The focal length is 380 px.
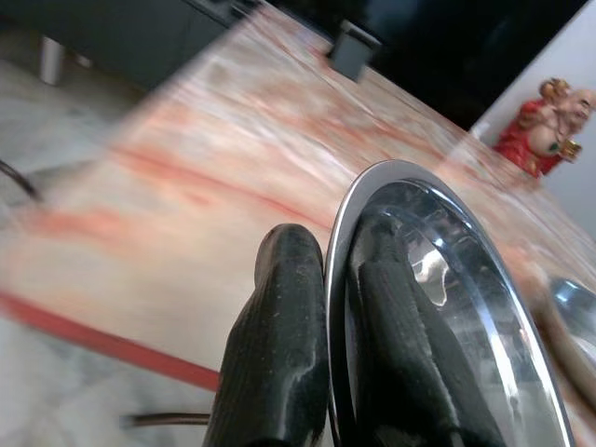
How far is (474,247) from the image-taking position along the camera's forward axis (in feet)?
0.574

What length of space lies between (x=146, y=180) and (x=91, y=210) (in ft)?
0.139

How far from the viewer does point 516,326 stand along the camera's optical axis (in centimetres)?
17.2

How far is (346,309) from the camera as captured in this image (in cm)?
7.8

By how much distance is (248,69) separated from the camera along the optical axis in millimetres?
447

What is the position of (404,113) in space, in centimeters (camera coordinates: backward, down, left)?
(-72.3, -20.8, -19.7)

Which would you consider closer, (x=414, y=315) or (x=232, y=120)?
(x=414, y=315)

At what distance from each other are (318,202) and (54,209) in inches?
7.21

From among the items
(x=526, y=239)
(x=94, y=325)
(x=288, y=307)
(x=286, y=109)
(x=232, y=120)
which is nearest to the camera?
(x=288, y=307)

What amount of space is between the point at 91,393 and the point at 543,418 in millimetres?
910

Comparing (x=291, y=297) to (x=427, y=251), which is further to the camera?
(x=427, y=251)

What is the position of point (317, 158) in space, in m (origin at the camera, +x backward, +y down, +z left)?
(-0.366, -0.061, -0.015)

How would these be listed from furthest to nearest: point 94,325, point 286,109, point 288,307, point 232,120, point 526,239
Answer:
point 526,239, point 286,109, point 232,120, point 94,325, point 288,307

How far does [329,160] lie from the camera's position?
0.377m

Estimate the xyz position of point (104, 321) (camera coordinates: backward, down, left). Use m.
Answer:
(-0.157, 0.042, 0.082)

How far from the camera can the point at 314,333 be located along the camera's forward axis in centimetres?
6.1

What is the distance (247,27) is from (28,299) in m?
0.539

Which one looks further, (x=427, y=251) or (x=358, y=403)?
(x=427, y=251)

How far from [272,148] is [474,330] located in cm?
22.2

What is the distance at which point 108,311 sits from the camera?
16.0 centimetres

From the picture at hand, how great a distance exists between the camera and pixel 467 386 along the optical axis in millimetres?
58

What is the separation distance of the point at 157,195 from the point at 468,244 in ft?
0.561

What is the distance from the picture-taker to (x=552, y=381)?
161mm
